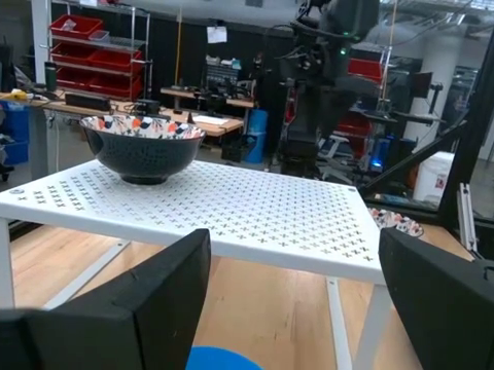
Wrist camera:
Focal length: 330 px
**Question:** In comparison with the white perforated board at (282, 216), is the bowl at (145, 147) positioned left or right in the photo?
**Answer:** left

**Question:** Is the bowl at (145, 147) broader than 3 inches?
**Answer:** yes

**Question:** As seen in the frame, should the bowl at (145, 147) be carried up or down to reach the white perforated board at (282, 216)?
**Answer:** down

